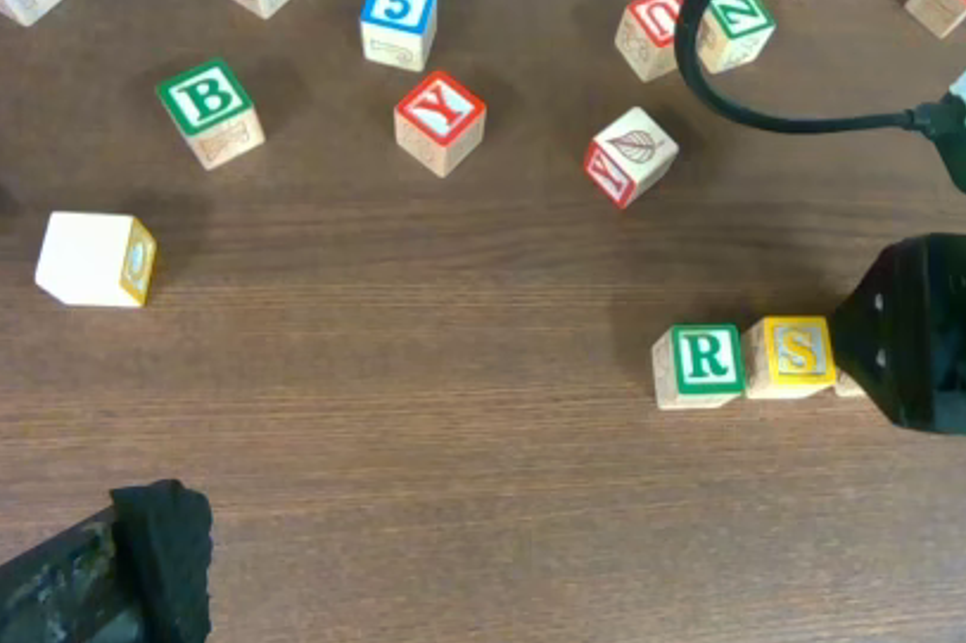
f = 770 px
Q1. Is the red-edged block seen at 437,115 small enough across to fit a 2 centimetres opening?
a. Yes
b. No
A1. b. No

